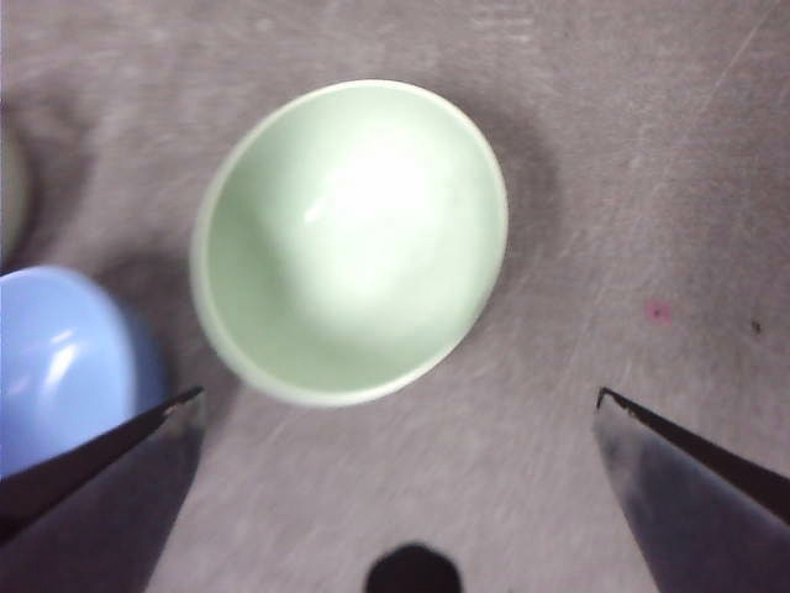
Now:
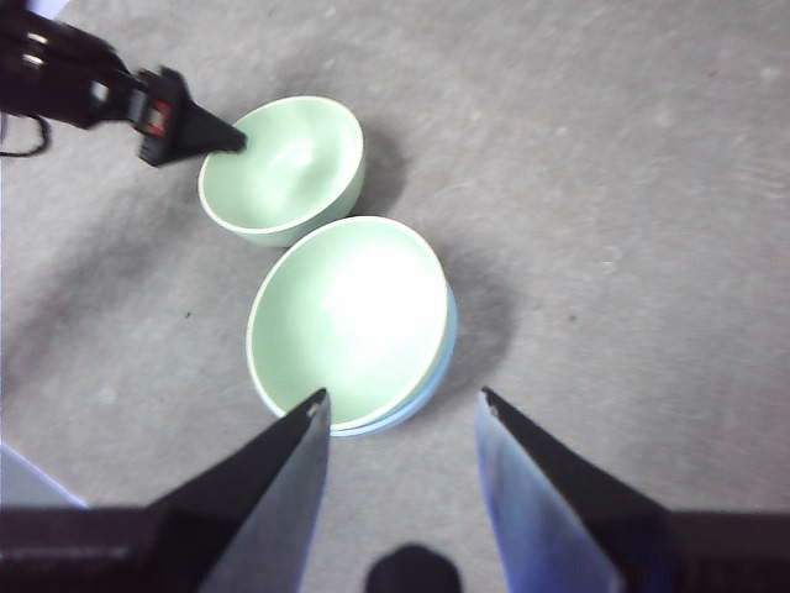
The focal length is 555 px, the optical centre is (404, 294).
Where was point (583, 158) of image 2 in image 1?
[292, 57]
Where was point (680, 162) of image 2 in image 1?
[405, 25]
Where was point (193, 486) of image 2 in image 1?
on the gripper
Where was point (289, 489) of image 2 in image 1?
on the gripper
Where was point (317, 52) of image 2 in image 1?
out of view
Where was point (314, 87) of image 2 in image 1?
out of view
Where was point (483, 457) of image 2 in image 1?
on the gripper
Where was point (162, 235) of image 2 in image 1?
out of view
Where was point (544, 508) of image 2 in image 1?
on the gripper
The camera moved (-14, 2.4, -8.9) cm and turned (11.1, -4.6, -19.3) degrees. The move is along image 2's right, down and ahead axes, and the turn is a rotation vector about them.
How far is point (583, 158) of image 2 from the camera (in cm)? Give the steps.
In image 1: (292, 57)
Lens distortion: small
With the camera's turn undone = (292, 57) rotated by (-11.1, 4.6, 19.3) degrees = (404, 161)
Parallax in x = 404 - 583 = -179 px
Pixels from centre = 404 - 404 = 0 px
Depth = (focal length * move right - pixels from centre * move ahead) / parallax = (555 * (-14) - 0 * (-8.9)) / (-179) = (-7770 - 0) / (-179) = -7770 / (-179) = 43.4 cm
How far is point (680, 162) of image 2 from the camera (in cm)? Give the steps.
In image 1: (405, 25)
Lens distortion: small
With the camera's turn undone = (405, 25) rotated by (-11.1, 4.6, 19.3) degrees = (514, 166)
Parallax in x = 514 - 680 = -166 px
Pixels from centre = 514 - 404 = 110 px
Depth = (focal length * move right - pixels from centre * move ahead) / parallax = (555 * (-14) - 110 * (-8.9)) / (-166) = (-7770 - (-979)) / (-166) = -6791 / (-166) = 40.9 cm
